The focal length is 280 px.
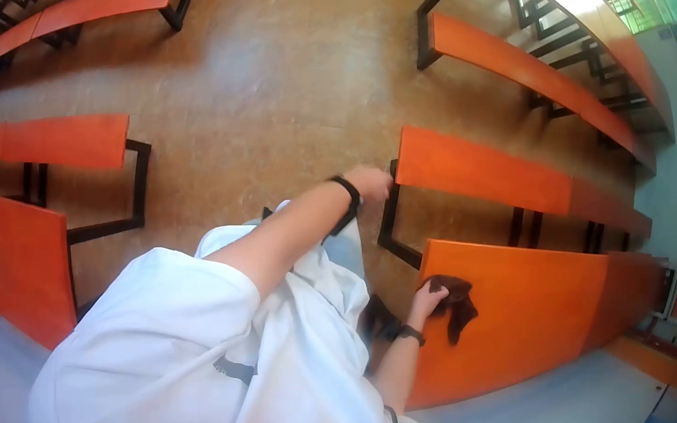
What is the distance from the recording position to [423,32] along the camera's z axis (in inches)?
54.71

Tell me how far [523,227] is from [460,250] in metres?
1.232

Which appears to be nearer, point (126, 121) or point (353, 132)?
point (126, 121)

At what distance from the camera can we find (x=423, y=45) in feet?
4.514

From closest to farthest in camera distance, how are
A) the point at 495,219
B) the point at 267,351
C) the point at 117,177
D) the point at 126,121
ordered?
the point at 267,351 → the point at 126,121 → the point at 117,177 → the point at 495,219

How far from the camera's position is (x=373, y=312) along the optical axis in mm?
1412

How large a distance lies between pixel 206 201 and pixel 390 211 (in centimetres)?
96.6

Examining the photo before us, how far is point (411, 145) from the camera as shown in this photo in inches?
42.58

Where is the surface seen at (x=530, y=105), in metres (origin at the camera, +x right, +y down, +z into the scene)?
(1.367, -0.724, 1.548)

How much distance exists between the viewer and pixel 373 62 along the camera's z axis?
4.766 ft

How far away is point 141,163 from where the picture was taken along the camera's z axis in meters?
1.271

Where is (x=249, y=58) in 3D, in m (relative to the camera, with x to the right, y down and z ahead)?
(-0.480, -0.836, 1.324)

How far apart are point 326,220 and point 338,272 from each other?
0.538ft

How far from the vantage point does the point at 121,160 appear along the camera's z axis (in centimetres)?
93.1

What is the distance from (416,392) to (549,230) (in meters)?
1.593

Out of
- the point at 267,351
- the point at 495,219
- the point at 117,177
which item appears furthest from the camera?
the point at 495,219

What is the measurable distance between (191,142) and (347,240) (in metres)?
1.094

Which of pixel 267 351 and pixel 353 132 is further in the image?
pixel 353 132

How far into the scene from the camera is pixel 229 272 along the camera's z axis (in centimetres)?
23.8

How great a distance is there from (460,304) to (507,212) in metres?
1.182

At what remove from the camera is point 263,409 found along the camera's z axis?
6.48 inches

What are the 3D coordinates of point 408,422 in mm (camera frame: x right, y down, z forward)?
(112, 322, 333)
